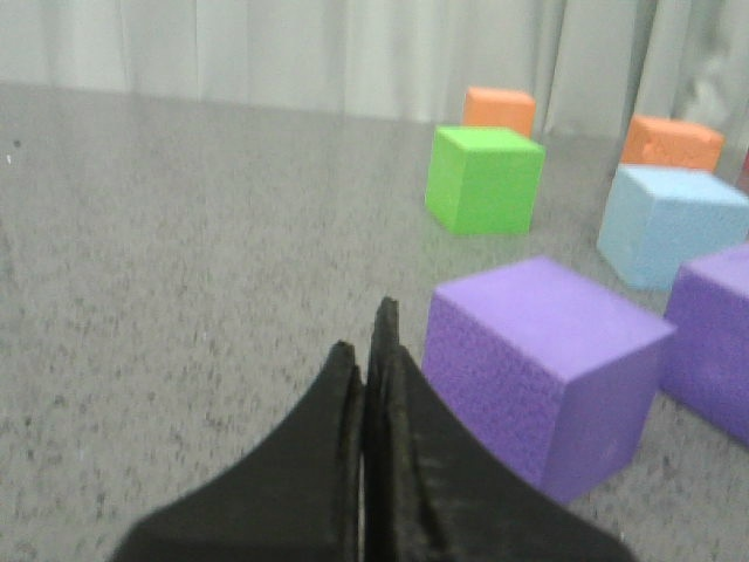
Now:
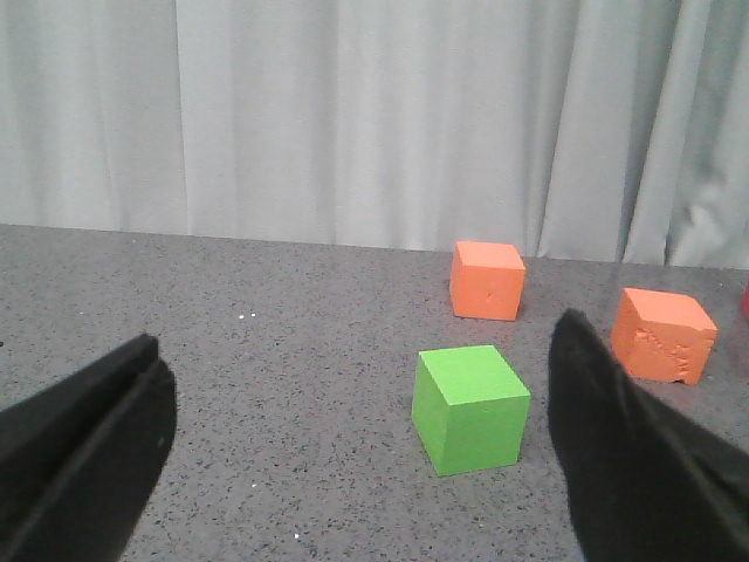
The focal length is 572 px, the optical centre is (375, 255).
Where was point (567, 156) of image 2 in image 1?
[576, 18]
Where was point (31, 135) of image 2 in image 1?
out of view
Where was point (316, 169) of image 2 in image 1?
[327, 30]
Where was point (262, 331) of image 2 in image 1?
[276, 154]
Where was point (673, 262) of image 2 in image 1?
hidden
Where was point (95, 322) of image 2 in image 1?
[110, 139]
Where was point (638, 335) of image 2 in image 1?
[646, 147]
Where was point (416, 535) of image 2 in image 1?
[433, 263]
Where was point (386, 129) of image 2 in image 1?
out of view
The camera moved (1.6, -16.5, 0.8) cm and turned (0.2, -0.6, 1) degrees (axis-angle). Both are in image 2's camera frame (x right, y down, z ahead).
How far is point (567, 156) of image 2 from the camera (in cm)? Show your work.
Match in image 1: (576, 18)
Lens distortion: small
Corrected for the turn = (576, 18) rotated by (-0.2, 0.6, -1) degrees = (578, 16)
Disparity in y = 16 - 156 = -140 px
Pixels from centre = 16 - 255 = -239 px
Depth = (focal length · move down - pixels from centre · move ahead) / disparity = (572 · (-16.5) - (-239) · 0.8) / (-140) = (-9438 - (-191.2)) / (-140) = -9246.8 / (-140) = 66.0 cm
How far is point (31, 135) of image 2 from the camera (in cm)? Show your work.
Match in image 1: out of view, so can't triangulate
Depth ≈ 67.7 cm
